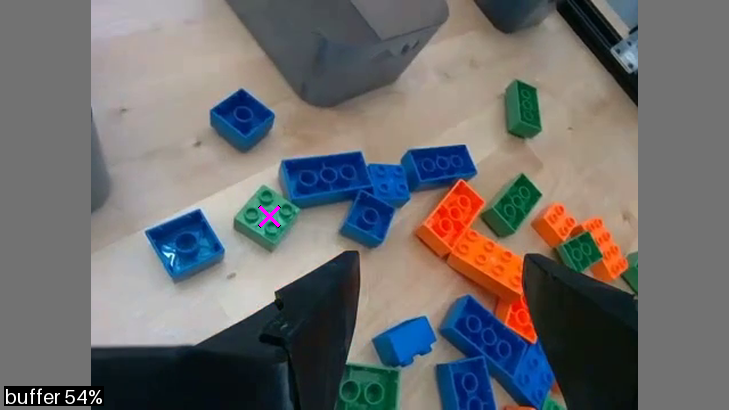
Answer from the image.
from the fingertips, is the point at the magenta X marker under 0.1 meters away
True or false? false
